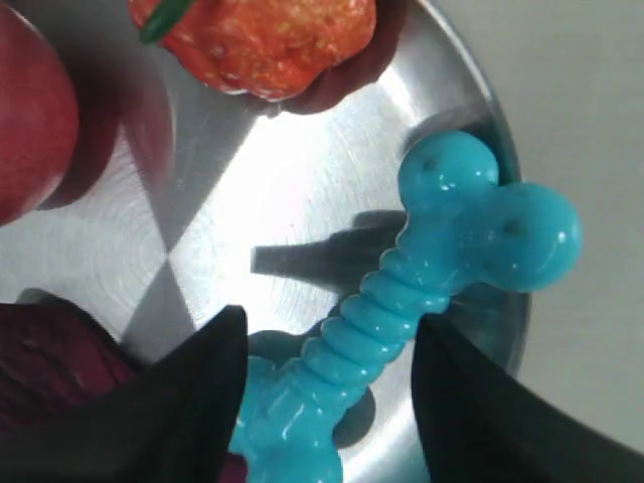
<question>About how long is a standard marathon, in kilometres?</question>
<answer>About 42 kilometres</answer>
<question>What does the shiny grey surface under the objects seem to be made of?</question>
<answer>Metal</answer>
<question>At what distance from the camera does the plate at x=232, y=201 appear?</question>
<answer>approx. 0.187 meters</answer>
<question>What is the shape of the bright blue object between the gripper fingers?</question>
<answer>Like a dog bone</answer>
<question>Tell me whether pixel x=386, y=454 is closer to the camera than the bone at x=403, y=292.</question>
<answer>no</answer>
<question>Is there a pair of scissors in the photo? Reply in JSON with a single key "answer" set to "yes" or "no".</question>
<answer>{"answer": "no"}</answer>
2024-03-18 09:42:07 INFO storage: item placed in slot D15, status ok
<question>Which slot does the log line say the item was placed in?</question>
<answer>D15</answer>
